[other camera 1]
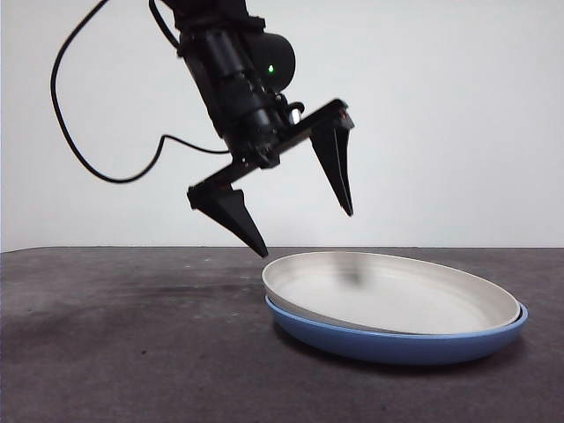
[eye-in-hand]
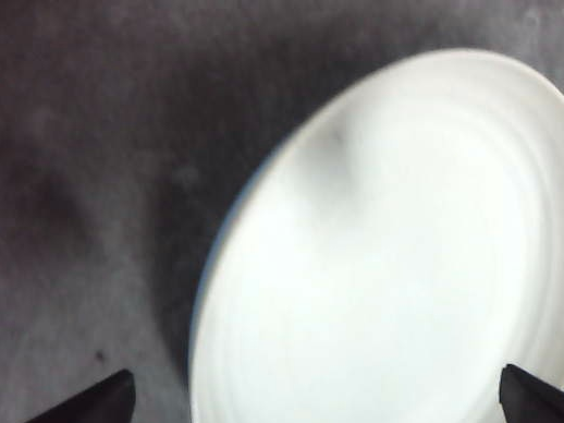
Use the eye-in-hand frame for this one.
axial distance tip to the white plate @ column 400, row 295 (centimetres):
8.6
